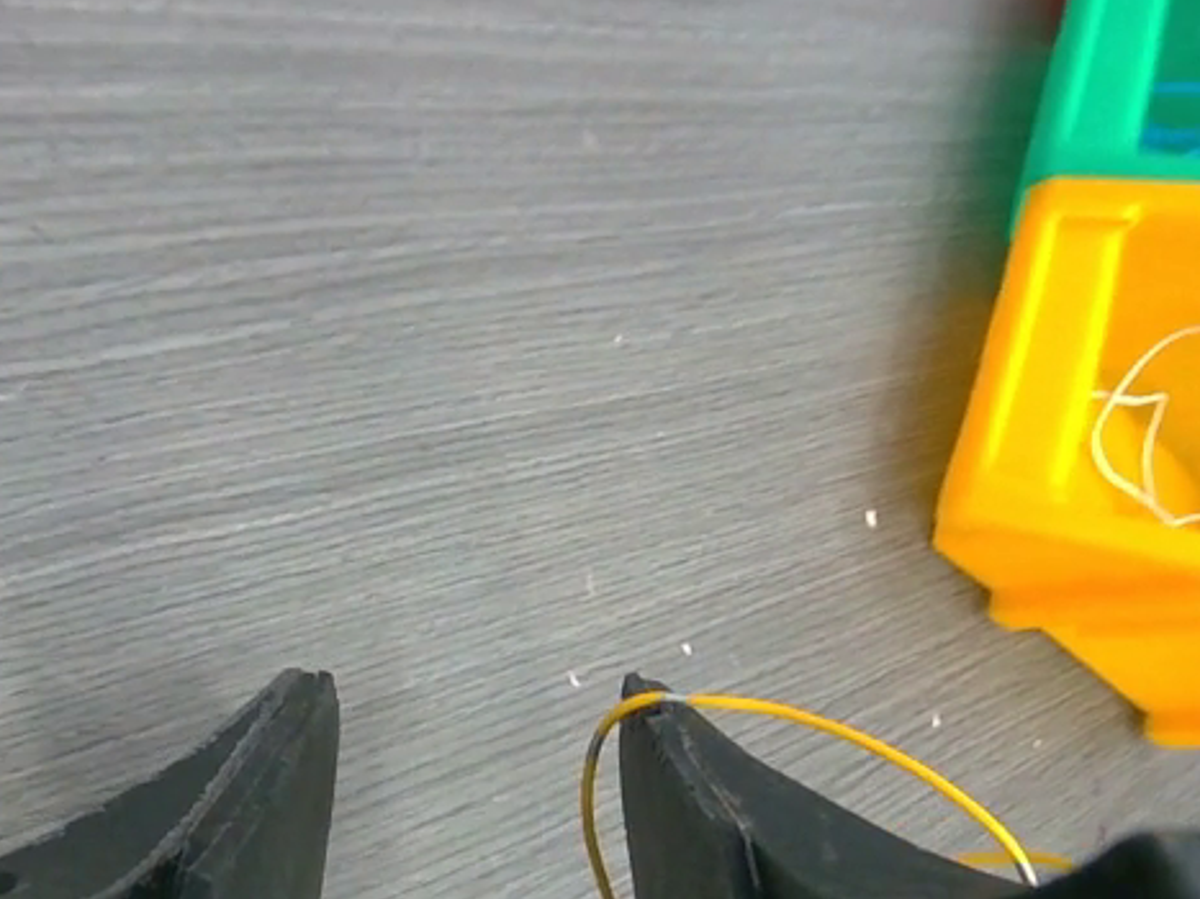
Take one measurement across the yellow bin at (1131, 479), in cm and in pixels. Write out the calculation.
True span ≈ 15.9 cm
Edges: (1126, 181), (1126, 694)
Apparent span = 694 - 181 = 513 px
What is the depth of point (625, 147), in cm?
25.9
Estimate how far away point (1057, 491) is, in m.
0.26
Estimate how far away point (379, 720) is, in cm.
20.5
